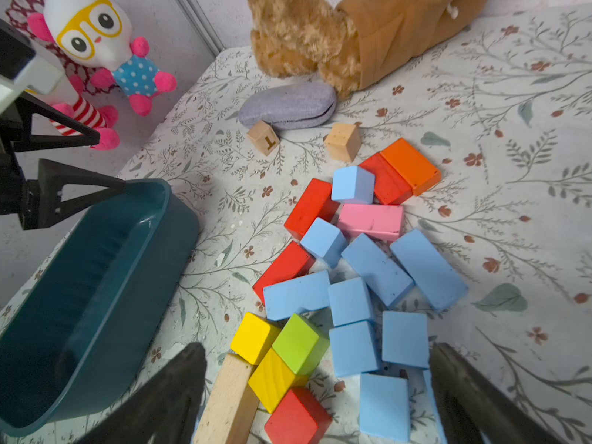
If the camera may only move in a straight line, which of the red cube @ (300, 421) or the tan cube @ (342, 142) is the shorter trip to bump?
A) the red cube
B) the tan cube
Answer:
A
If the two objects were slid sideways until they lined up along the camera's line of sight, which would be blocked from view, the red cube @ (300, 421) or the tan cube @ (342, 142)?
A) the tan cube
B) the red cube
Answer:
A
